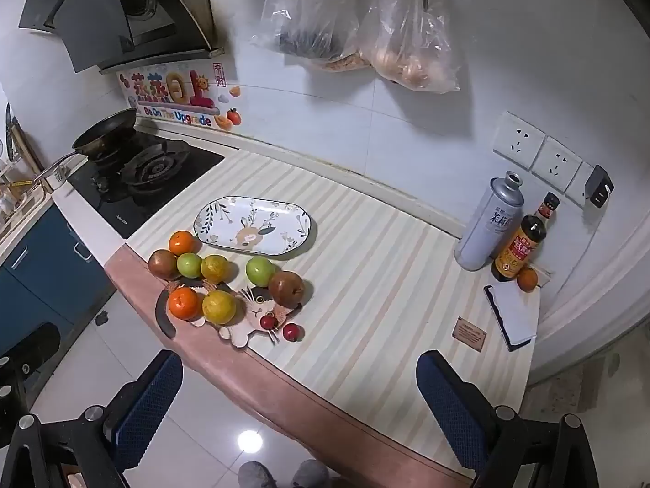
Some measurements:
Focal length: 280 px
The yellow citrus fruit seen at column 218, row 304 vs the patterned oval plate seen at column 254, row 226: which one is larger in actual size?
Answer: the patterned oval plate
In screen terms, is the patterned oval plate seen at column 254, row 226 up or down from the yellow citrus fruit seen at column 218, row 304?
Answer: up
To be horizontally centred in the wrist-camera photo, does the yellow citrus fruit seen at column 218, row 304 need to move right or left?
Answer: right
